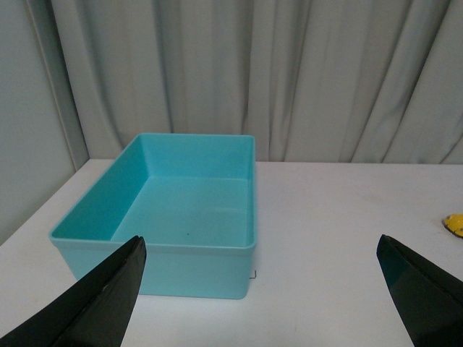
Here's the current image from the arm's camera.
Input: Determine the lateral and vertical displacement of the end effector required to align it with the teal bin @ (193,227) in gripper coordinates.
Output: 7.1 centimetres to the left / 24.3 centimetres down.
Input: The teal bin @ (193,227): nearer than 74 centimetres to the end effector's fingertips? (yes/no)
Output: Yes.
